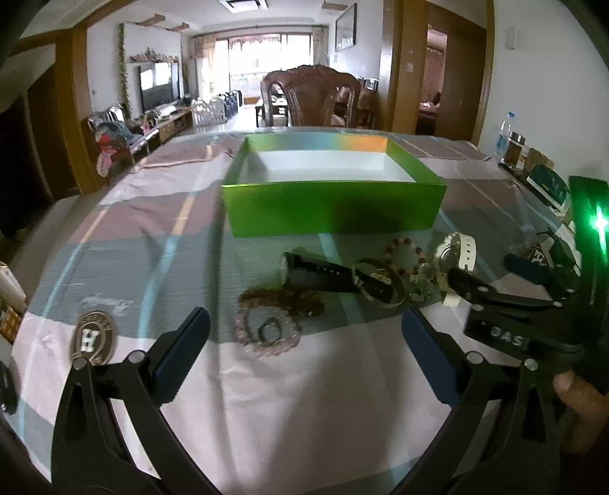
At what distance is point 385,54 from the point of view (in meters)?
1.68

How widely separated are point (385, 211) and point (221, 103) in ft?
15.76

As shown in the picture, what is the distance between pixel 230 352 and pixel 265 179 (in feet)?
0.99

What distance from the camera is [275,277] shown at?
23.5cm

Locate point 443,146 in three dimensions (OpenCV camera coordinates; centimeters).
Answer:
(48.4, -32.9, 66.3)

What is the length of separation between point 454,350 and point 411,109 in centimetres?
245.0

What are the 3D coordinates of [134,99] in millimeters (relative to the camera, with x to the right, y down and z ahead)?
(-2761, -2307, 2504)

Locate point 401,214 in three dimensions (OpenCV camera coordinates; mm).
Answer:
(123, -34, 277)

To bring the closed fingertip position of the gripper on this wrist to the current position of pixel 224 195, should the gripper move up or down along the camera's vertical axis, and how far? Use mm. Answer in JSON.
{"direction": "up", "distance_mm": 83}

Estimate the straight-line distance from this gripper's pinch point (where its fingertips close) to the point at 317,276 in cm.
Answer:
7.9

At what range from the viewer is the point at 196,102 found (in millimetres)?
3764

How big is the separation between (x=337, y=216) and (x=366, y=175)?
18.9cm

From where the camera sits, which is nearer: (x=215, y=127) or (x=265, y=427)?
(x=265, y=427)

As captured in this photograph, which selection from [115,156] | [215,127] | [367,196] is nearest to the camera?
[367,196]

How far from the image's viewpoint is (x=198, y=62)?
153.98 inches

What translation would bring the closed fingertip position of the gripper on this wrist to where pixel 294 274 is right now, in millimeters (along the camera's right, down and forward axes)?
(-9, -5, 76)

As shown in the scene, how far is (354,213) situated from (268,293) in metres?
0.14

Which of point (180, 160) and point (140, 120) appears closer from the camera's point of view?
point (180, 160)

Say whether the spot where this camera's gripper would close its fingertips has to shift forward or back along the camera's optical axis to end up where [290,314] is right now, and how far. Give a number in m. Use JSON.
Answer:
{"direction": "forward", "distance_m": 0.069}

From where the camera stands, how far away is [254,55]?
4.13 meters

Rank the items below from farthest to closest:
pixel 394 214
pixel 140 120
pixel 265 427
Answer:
pixel 140 120 → pixel 394 214 → pixel 265 427

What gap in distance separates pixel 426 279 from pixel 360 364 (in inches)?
4.74

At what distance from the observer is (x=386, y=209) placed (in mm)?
270

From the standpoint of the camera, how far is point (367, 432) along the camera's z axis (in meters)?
0.12

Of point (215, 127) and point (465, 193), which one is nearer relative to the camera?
point (465, 193)

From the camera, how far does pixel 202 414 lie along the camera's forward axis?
0.13 metres

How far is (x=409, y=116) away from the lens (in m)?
1.91
